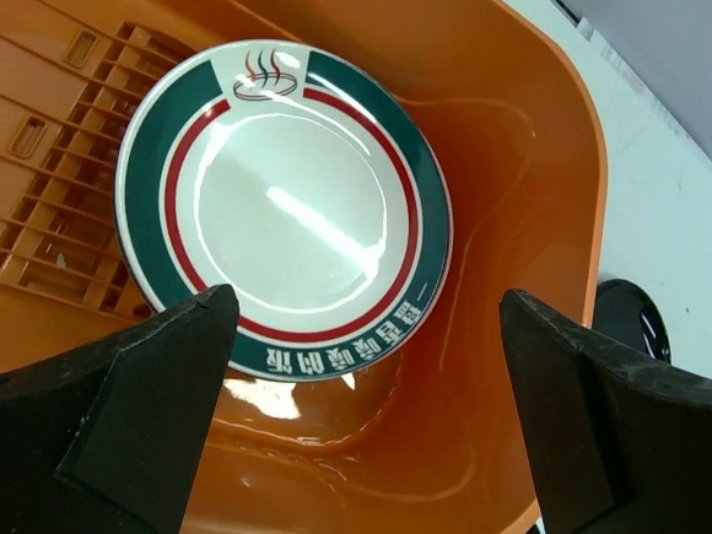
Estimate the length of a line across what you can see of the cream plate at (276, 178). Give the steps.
Real size ≈ 19.9 cm
Edges: (142, 103), (426, 315)
Size in the image = √((426 − 142)² + (315 − 103)²) = 354 px
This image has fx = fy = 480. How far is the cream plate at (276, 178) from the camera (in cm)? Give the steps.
Distance from the camera = focal length × real size / size in the image = 480 × 19.9 / 354 = 27.0 cm
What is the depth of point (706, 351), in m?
0.588
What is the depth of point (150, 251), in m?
0.236
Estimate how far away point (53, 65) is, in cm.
27.8
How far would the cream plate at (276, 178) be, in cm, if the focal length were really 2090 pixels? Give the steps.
Distance from the camera = focal length × real size / size in the image = 2090 × 19.9 / 354 = 117.5 cm
